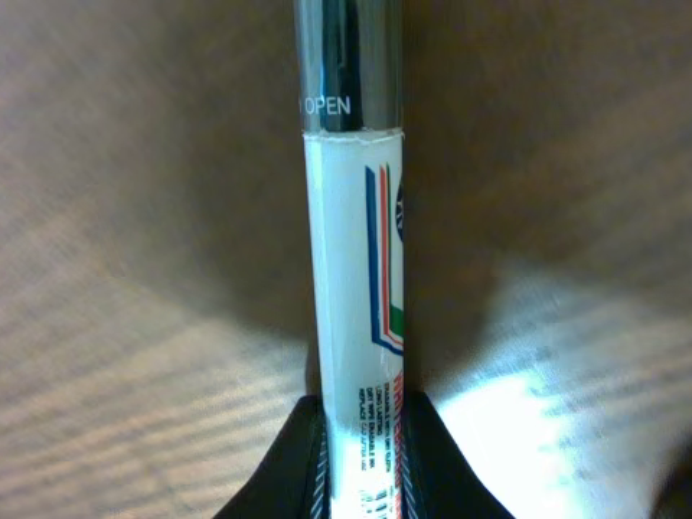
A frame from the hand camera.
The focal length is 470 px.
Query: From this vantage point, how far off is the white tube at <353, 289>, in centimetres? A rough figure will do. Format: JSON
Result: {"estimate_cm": 7}
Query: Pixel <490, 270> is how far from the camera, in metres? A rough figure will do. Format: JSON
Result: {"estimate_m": 0.08}
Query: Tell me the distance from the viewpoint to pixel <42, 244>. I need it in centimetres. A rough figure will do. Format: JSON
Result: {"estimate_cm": 10}
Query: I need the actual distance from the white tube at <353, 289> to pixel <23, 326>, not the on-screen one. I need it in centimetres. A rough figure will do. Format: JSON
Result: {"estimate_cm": 8}
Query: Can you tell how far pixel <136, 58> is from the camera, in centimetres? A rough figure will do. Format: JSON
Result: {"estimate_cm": 8}
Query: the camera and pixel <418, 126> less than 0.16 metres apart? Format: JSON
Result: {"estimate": true}
